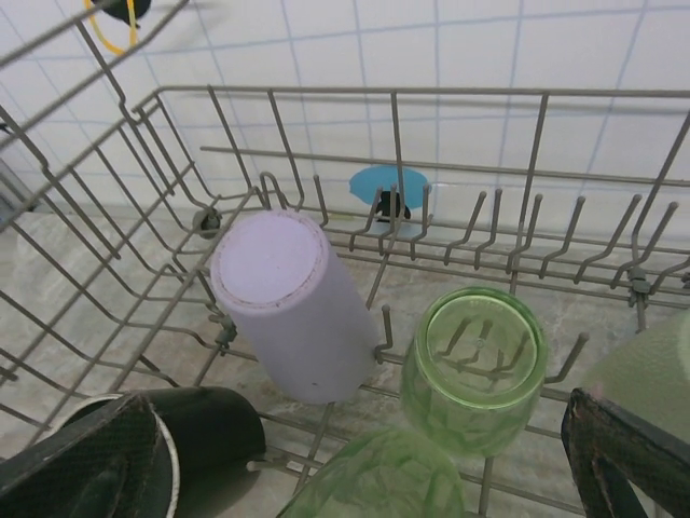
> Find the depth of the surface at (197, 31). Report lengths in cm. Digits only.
38.1
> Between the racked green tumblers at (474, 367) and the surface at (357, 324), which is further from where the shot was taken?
surface at (357, 324)
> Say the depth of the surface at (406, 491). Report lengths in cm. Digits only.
17.9
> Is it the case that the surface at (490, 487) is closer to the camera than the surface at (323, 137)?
yes
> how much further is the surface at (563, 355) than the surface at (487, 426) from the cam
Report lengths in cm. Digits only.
12.4
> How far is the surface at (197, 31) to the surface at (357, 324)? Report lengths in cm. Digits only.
31.1
